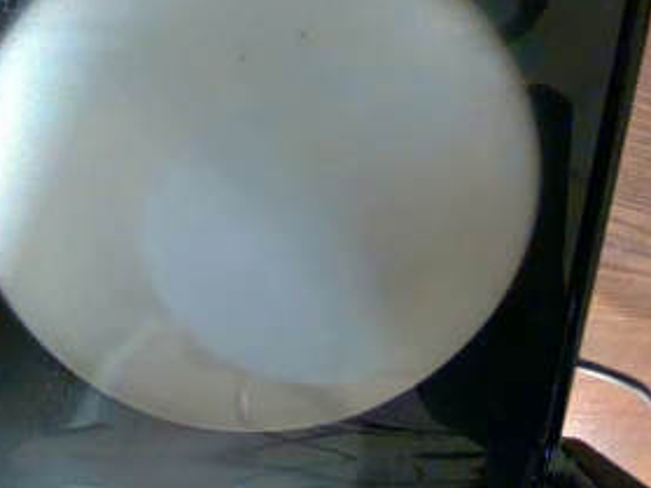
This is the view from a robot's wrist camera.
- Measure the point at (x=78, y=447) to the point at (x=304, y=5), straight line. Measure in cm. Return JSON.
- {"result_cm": 5.5}
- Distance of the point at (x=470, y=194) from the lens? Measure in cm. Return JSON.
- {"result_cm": 7.4}
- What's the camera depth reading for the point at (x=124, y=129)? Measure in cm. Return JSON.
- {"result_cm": 6.7}
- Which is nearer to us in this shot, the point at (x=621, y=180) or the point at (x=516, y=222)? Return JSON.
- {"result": "point at (x=516, y=222)"}
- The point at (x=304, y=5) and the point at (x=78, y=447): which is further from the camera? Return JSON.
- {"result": "point at (x=78, y=447)"}
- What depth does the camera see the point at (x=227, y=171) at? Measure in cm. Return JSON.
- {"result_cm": 7.0}
